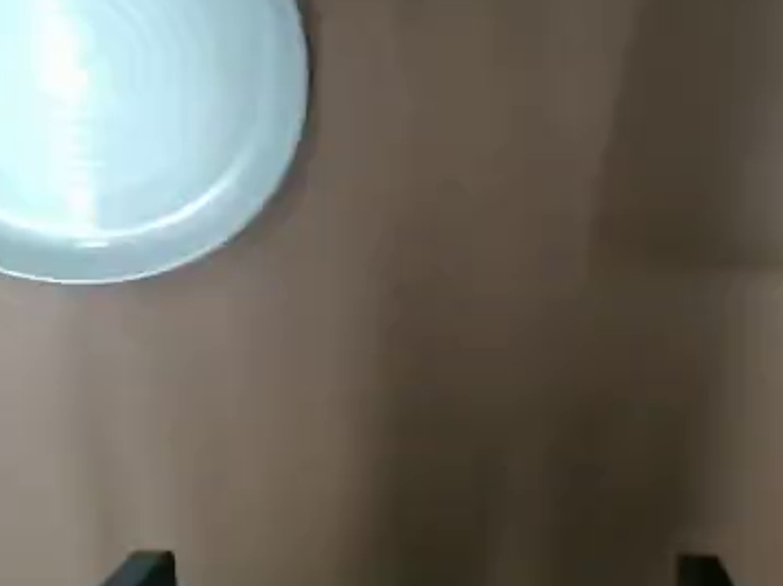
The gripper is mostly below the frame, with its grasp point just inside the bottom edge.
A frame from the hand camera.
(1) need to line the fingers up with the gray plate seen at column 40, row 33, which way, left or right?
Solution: Left.
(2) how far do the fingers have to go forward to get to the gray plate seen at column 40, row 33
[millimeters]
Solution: 186 millimeters.
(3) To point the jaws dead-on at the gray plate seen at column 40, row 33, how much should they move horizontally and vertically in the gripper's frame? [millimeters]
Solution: Left 164 millimeters, up 128 millimeters.
